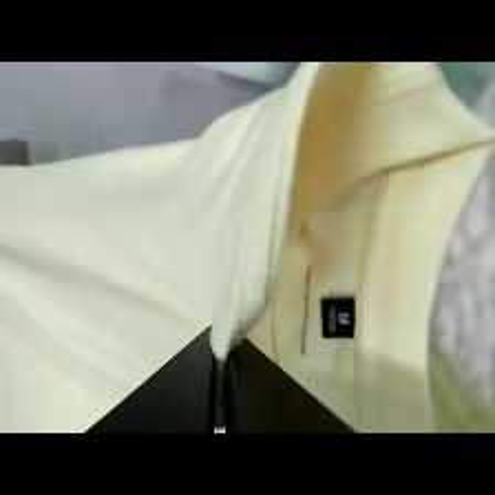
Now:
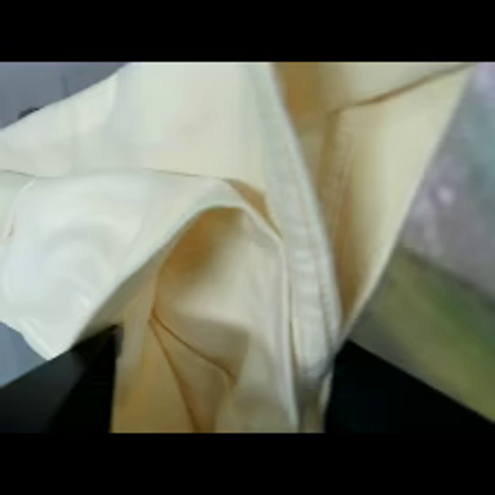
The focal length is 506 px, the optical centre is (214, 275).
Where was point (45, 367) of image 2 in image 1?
on the gripper
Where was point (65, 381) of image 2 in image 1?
on the gripper
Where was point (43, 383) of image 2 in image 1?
on the gripper
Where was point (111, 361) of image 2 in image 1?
on the gripper
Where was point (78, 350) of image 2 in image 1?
on the gripper
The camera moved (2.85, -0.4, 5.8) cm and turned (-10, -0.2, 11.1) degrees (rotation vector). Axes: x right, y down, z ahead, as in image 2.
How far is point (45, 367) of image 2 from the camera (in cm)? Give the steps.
Match in image 1: it moves with the camera, so can't triangulate
Depth by eye ≈ 13.0 cm
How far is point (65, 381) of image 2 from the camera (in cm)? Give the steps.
Match in image 1: it moves with the camera, so can't triangulate
Depth by eye ≈ 12.4 cm
